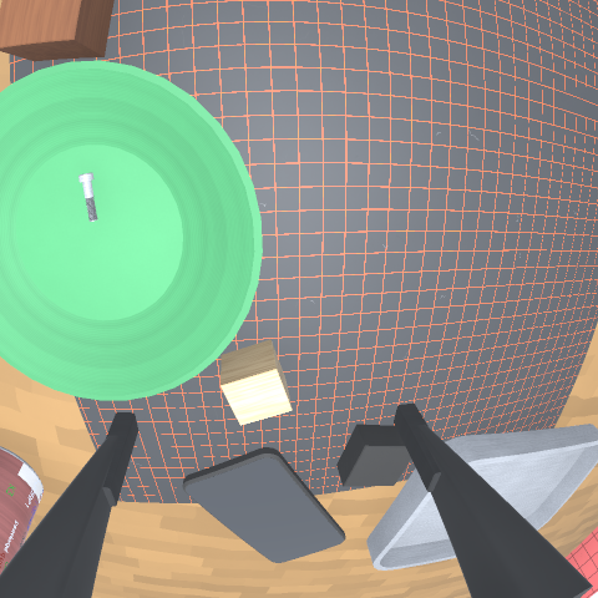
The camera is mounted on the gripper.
Input: How far forward is the block at (373, 456), measured from the fingertips along where the gripper points in millimetres? Reply in plain English.
Output: The block at (373, 456): 31 millimeters.
Input: How far forward is the bolt at (89, 194), measured from the fingertips along where the gripper points in millimetres? Reply in plain English.
Output: The bolt at (89, 194): 35 millimeters.
Input: How far forward is the phone at (265, 505), measured from the fingertips along where the gripper points in millimetres? Reply in plain English.
Output: The phone at (265, 505): 43 millimeters.
Input: How far forward is the tray at (513, 480), measured from the fingertips along where the gripper points in millimetres? Reply in plain English.
Output: The tray at (513, 480): 53 millimeters.
Input: How far forward is the plate at (118, 268), measured from the fingertips along where the gripper points in millimetres? Reply in plain English.
Output: The plate at (118, 268): 41 millimeters.
Input: How far forward is the block at (254, 383), measured from the fingertips along where the gripper points in millimetres? Reply in plain English.
Output: The block at (254, 383): 22 millimeters.
Input: left or right of the jaws: the tray at (513, 480)
Reply in plain English.
Output: Pretty sure it's right.
Input: How far are the fingers' ends from the block at (54, 29) in millimetres? Reply in plain English.
Output: The gap is 164 millimeters.
